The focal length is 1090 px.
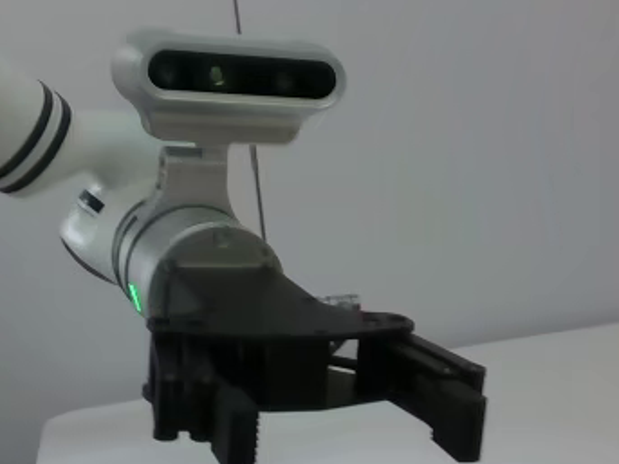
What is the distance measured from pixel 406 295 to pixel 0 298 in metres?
0.33

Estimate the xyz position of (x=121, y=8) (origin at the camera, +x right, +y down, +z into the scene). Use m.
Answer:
(-0.144, -0.172, 0.830)

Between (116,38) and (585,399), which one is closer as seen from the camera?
(585,399)

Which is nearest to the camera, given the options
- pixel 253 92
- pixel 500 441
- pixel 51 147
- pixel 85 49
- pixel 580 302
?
pixel 253 92

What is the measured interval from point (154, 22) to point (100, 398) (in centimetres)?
29.9

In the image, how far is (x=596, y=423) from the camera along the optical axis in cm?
68.1

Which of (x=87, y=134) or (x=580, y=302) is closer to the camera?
(x=87, y=134)

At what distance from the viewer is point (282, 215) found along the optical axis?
0.88 m

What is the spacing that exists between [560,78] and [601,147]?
0.07 m

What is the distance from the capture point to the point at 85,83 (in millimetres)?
832

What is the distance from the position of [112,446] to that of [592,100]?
1.575 feet

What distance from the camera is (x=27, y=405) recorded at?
0.85m

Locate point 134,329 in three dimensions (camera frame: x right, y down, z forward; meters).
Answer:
(-0.139, 0.078, 0.865)

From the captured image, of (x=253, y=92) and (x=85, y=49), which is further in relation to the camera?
(x=85, y=49)

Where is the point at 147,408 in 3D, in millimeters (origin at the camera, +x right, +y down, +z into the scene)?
(-121, 132, 812)

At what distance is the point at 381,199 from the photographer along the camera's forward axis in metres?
0.89

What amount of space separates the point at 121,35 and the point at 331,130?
18.1cm

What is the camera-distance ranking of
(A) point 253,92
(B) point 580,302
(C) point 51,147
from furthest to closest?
(B) point 580,302, (C) point 51,147, (A) point 253,92

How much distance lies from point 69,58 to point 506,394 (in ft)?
1.33

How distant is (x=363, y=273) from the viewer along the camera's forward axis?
0.89 metres

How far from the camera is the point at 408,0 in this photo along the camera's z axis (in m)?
0.87

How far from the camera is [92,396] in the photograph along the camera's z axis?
2.835ft

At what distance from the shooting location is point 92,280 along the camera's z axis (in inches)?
33.64
